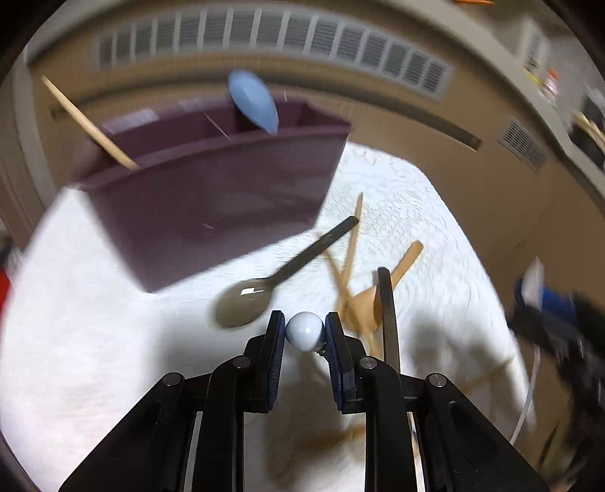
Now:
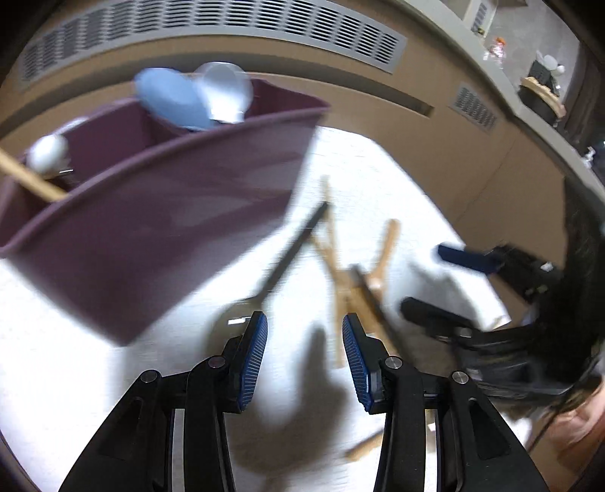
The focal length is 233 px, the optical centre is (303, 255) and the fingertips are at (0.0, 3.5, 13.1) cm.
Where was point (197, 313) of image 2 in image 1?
[217, 282]
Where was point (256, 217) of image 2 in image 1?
[285, 216]
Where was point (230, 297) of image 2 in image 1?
[248, 276]
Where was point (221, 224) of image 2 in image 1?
[252, 214]
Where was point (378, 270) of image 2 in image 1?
[392, 285]
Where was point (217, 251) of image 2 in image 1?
[245, 237]
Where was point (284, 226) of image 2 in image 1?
[309, 230]
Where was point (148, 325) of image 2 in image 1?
[174, 282]
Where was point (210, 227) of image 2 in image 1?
[243, 214]
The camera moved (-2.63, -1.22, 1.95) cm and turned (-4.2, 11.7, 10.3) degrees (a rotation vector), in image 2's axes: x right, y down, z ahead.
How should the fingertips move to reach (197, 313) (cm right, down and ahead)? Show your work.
Match in image 1: (217, 282)
Lens distortion: too large to triangulate
Depth by eye ~ 13.5 cm
Right of the camera ~ -6.7 cm
Down from the camera ~ 3.7 cm
From the fingertips = (right, down, depth) - fingertips = (-6.7, 3.7, 13.5) - (0.0, 3.5, 13.1) = (-6.7, 0.2, 0.4) cm
Between the fingers? no
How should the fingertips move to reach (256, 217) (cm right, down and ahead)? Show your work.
Match in image 1: (285, 216)
Lens distortion: small
Corrected for the turn = (285, 216) rotated by (4.2, -11.7, -10.3) degrees = (226, 205)
Disparity in x = 226 - 256 = -30 px
Pixels from centre = 226 - 303 = -77 px
Depth = (focal length * move right - pixels from centre * move ahead) / disparity = (233 * (-2.63) - (-77) * 1.95) / (-30) = (-612.79 - (-150.15)) / (-30) = -462.64 / (-30) = 15.4 cm
Right of the camera = (x - centre x) * depth / focal length = (256 - 303) * 15.4 / 233 = -3.1 cm
Down from the camera = (y - centre y) * depth / focal length = (217 - 255) * 15.4 / 233 = -2.5 cm
From the fingertips = (right, down, depth) - fingertips = (-3.1, -2.5, 15.4) - (0.0, 3.5, 13.1) = (-3.1, -6.0, 2.3) cm
Between the fingers? no
